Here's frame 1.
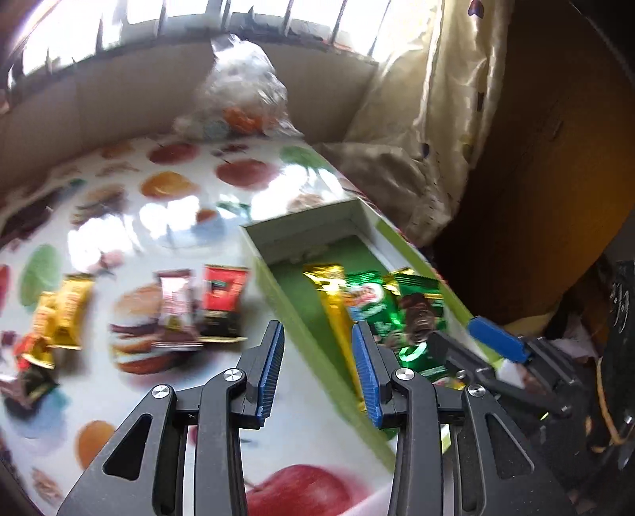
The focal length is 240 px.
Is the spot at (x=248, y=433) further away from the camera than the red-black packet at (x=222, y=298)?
No
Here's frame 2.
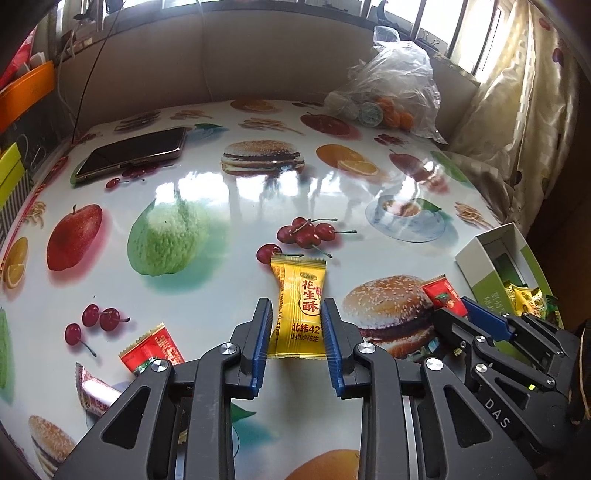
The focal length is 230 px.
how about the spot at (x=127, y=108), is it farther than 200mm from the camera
Yes
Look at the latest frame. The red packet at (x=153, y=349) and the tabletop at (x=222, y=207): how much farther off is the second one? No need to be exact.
82mm
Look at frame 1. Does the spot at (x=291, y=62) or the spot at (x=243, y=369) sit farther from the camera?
The spot at (x=291, y=62)
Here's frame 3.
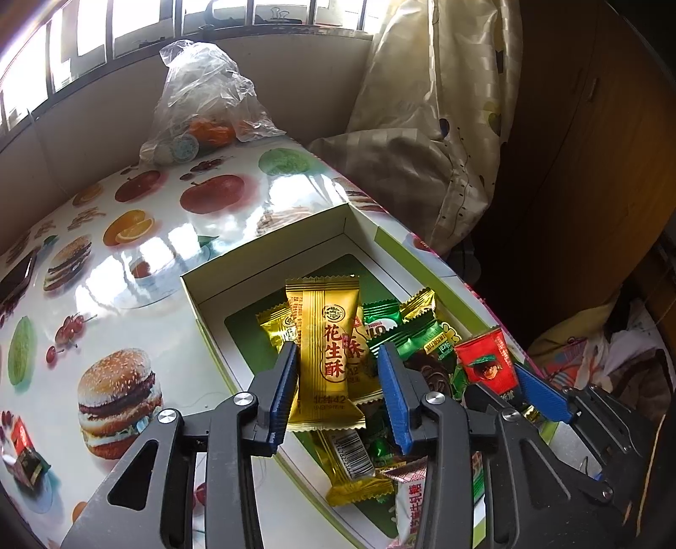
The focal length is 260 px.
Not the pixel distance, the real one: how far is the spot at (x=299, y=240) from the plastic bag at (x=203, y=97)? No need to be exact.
280mm
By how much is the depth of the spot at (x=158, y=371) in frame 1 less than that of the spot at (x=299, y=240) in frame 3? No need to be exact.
63mm
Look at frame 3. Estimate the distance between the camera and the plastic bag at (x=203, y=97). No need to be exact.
259mm
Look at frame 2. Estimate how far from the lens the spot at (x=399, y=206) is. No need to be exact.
226mm
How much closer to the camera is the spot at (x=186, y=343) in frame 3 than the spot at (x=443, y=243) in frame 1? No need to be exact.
637mm
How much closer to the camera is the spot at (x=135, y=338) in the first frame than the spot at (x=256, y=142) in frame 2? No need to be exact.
107mm
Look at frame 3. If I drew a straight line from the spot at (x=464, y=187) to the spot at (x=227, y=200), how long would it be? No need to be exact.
467mm
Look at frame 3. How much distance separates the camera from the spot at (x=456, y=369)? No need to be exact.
138mm
